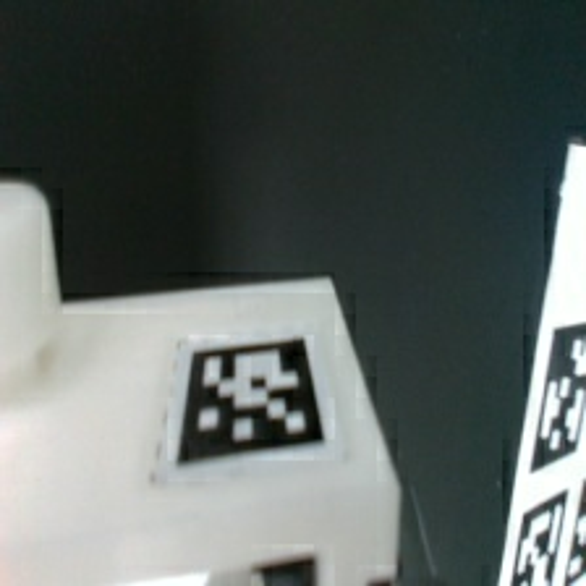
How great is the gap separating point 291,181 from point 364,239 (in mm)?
32

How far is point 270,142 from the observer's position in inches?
4.73

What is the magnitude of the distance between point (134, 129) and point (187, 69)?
0.051 ft

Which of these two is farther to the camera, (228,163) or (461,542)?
(461,542)

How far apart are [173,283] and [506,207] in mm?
141

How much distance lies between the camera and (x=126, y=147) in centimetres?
10.2

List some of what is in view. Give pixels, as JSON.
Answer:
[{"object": "knob", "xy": [22, 249]}, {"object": "tagged tray wall", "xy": [249, 406]}]

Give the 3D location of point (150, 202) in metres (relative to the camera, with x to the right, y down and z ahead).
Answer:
(-0.038, -0.012, 0.106)

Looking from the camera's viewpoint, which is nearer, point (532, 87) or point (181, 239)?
point (181, 239)

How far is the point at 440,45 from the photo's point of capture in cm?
14.6

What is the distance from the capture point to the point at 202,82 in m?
0.108

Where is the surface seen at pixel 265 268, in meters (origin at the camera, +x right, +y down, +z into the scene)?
(-0.010, -0.003, 0.125)

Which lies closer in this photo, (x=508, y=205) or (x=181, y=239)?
(x=181, y=239)

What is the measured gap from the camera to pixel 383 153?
0.463 ft

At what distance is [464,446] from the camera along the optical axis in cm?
19.0

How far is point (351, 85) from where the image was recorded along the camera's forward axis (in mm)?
131

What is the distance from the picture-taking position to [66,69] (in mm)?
93

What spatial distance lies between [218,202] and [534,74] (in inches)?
5.51
